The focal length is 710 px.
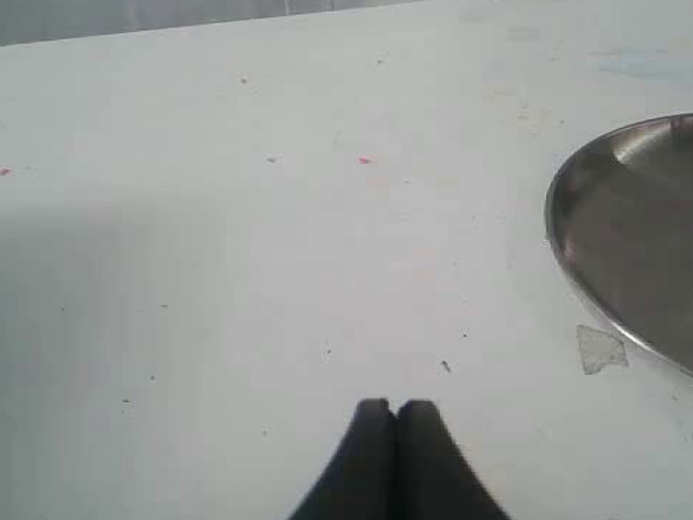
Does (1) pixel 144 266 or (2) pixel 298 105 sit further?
(2) pixel 298 105

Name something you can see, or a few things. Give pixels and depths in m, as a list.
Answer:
- plate (651, 249): 0.374 m

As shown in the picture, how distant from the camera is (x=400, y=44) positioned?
25.66 inches

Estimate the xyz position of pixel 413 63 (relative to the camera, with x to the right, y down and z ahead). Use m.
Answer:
(0.057, -0.168, 0.611)

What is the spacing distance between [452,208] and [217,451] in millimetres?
205

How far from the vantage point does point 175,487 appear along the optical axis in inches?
10.81

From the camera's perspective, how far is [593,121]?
50.4cm

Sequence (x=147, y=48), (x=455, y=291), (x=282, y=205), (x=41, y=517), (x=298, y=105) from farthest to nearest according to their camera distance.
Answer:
1. (x=147, y=48)
2. (x=298, y=105)
3. (x=282, y=205)
4. (x=455, y=291)
5. (x=41, y=517)

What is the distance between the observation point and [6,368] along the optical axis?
0.334m

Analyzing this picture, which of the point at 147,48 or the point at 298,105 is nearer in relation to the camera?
the point at 298,105

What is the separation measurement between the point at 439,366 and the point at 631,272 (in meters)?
0.119

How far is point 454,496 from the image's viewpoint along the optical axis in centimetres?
8.5

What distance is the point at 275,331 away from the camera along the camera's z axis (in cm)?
34.2

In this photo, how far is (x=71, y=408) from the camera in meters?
0.311

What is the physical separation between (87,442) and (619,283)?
254 millimetres

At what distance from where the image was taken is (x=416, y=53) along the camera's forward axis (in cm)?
63.0

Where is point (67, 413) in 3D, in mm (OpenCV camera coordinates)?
(-116, 64, 309)

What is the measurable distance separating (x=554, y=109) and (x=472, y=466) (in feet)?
1.090
